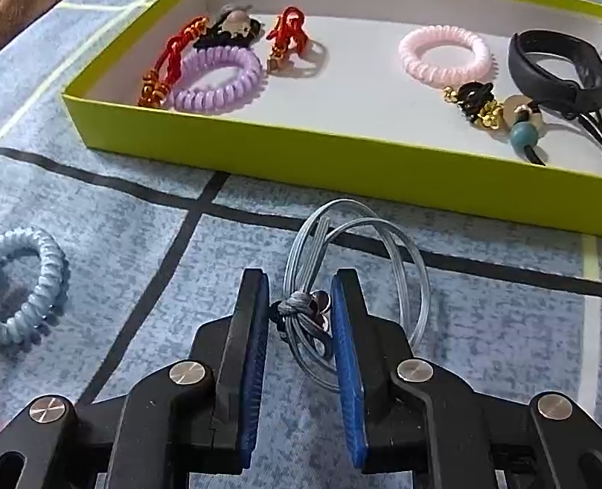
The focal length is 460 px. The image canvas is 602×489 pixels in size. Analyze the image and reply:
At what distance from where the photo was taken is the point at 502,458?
6.7cm

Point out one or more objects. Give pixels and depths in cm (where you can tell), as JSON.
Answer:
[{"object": "grey-blue cord bracelet", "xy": [359, 236]}, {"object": "pink spiral tie", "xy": [444, 53]}, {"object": "purple spiral tie", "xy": [217, 80]}, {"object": "black band", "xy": [559, 65]}, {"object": "lime-green tray", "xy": [373, 169], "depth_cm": 15.9}]

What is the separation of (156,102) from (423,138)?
0.13 m

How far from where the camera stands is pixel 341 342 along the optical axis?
0.10 metres

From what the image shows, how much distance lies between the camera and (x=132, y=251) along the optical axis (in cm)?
17.3

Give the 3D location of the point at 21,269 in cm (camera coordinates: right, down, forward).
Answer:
(-11.8, 1.5, 16.9)

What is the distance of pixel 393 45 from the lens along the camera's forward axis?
0.23 metres

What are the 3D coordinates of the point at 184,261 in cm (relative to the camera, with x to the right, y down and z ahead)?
(-4.3, 0.7, 16.8)

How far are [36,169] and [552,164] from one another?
0.24m

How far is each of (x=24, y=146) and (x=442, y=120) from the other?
0.22 meters

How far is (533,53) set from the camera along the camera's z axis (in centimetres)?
22.1

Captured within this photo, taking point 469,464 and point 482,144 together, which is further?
point 482,144

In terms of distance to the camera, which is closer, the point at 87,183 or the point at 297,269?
the point at 297,269

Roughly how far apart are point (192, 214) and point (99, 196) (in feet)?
0.15

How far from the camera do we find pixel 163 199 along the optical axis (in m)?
0.19

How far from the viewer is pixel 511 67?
20.3 centimetres

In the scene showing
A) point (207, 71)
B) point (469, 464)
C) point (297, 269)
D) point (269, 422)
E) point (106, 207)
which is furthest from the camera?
point (207, 71)

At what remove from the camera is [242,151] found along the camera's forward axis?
173 mm
